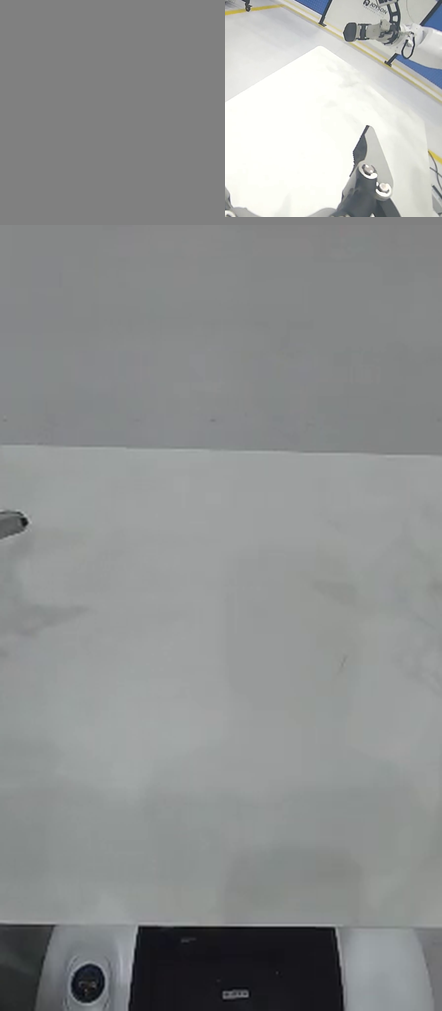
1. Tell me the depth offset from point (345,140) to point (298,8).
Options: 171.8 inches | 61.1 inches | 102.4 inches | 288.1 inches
102.4 inches
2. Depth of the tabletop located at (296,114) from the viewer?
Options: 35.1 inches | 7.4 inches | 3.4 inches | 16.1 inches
16.1 inches
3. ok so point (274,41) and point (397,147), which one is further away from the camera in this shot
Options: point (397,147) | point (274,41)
point (274,41)
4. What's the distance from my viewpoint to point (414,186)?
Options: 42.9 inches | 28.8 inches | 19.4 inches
19.4 inches
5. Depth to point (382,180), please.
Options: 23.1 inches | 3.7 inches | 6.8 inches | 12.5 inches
3.7 inches
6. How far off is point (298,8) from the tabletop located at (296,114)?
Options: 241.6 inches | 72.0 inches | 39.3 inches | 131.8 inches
131.8 inches
